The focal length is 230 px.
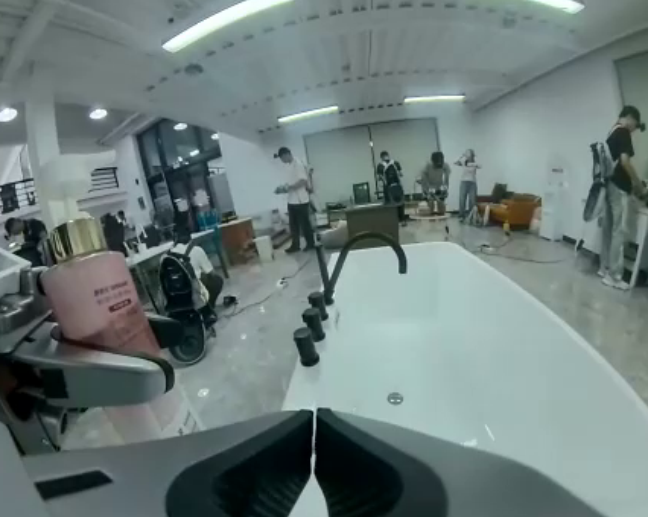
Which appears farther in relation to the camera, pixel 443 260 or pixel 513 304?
pixel 443 260

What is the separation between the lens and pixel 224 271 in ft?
11.702

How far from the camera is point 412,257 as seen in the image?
1326 mm

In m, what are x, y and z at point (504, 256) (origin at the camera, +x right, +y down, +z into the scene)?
(2.294, -0.108, 2.538)

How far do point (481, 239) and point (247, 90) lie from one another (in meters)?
4.431

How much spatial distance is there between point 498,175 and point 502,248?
9.246ft

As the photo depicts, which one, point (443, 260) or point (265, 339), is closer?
point (443, 260)

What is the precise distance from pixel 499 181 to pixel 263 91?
5066 mm

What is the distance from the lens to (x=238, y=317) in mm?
2143

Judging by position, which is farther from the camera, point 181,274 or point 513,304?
point 181,274

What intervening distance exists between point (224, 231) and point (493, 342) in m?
4.323

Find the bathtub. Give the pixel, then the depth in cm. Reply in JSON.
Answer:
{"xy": [486, 368], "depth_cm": 75.1}

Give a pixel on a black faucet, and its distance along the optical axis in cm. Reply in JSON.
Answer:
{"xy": [403, 262], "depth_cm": 65.7}

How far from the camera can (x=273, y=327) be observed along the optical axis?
1842mm

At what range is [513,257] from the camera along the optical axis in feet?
8.031

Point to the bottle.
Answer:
[93,300]

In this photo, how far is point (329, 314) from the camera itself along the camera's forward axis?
73.6 centimetres

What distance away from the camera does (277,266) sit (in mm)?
3608

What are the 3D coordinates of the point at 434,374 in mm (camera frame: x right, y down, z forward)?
(518, 521, 912)

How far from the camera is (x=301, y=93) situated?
3.912 m
